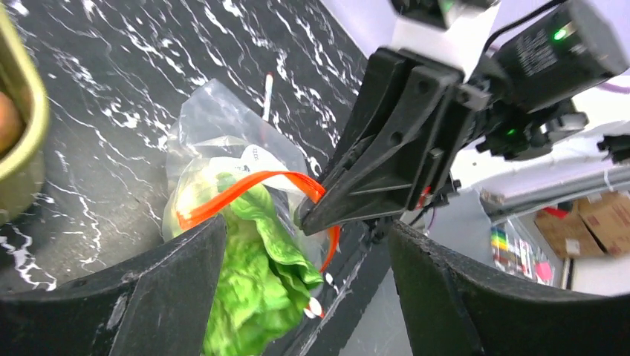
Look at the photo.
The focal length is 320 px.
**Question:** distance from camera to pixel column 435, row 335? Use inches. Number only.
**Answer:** 3.4

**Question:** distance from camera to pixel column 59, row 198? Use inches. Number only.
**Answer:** 14.3

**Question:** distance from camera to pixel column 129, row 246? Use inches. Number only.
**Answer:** 15.1

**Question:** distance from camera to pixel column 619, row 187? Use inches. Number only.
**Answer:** 25.4

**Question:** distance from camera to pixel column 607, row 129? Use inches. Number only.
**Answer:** 13.1

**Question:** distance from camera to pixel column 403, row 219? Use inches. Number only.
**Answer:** 25.2

